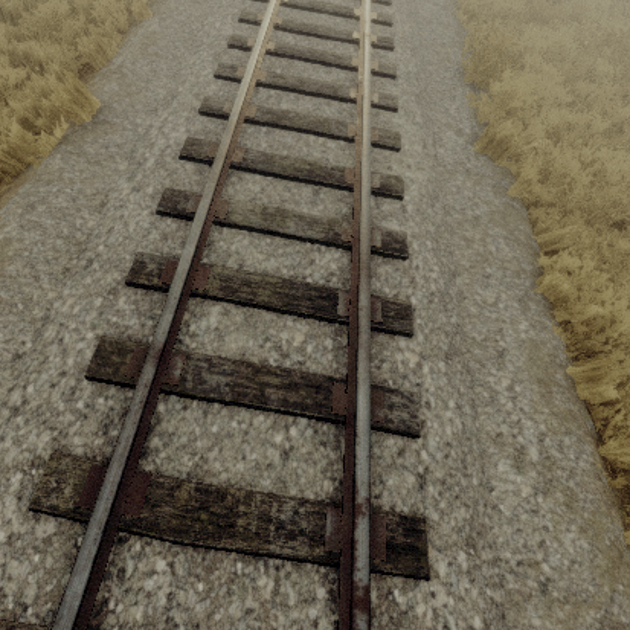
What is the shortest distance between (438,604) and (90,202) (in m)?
4.67

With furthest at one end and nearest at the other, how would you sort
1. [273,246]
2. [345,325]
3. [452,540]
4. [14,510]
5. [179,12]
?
[179,12]
[273,246]
[345,325]
[452,540]
[14,510]

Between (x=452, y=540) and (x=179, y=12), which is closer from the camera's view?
(x=452, y=540)

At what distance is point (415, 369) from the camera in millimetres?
4108

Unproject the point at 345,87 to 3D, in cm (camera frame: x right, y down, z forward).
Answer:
(36, -306, 716)

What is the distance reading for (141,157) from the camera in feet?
17.9

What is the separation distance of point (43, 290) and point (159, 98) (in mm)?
3580

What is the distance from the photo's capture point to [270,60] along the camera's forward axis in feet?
24.4

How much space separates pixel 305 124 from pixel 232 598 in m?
5.40

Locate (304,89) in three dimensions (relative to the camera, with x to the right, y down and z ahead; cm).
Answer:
(-19, -297, 691)

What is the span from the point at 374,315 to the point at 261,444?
5.27 ft

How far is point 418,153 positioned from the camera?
651cm

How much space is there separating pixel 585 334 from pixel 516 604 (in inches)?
125

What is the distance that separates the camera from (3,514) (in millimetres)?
2655

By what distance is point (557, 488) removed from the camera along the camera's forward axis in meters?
3.82

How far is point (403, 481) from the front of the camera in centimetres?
340

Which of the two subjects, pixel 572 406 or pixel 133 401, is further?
pixel 572 406

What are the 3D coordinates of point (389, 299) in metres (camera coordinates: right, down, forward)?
(0.64, -0.11, 4.52)

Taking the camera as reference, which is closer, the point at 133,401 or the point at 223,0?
the point at 133,401

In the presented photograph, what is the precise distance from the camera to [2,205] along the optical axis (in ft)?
16.2

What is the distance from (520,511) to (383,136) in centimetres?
465

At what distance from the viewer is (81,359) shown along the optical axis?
11.5 feet

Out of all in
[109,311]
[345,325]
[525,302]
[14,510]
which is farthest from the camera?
[525,302]
